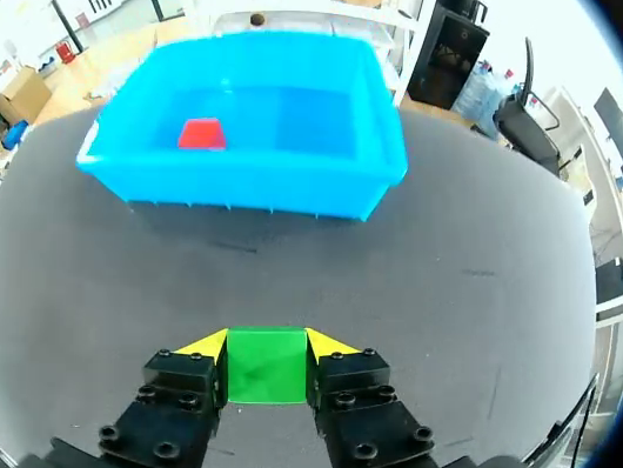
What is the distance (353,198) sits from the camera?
158mm

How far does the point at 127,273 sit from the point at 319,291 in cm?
15.4

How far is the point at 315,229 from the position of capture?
0.186 meters

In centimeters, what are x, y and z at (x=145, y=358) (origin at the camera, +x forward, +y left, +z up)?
(14.0, 12.3, -9.5)

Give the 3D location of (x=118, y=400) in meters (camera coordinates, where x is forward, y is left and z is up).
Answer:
(0.121, 0.152, -0.137)

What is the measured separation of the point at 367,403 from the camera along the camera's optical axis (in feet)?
0.203

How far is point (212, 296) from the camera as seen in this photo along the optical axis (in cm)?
16.2

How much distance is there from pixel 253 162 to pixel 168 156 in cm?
5.1

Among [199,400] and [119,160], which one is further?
[119,160]

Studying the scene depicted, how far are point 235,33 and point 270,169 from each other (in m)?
0.172

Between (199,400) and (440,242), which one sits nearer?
(199,400)

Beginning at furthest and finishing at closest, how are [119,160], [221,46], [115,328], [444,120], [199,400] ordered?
[444,120] > [221,46] > [115,328] > [119,160] > [199,400]

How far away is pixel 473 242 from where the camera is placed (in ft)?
0.640

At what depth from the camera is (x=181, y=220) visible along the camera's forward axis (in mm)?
179

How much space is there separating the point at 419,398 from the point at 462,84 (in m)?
1.665

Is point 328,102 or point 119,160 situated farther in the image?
point 328,102

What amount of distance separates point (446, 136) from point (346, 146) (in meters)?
0.130

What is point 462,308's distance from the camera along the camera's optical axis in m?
0.174

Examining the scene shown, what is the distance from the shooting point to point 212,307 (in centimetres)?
16.0

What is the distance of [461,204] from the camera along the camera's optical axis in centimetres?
20.8

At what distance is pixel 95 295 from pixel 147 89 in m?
0.209

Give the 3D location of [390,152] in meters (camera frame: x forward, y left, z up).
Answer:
(0.131, -0.046, 0.046)

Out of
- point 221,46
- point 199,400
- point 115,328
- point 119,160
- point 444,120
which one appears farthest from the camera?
point 444,120
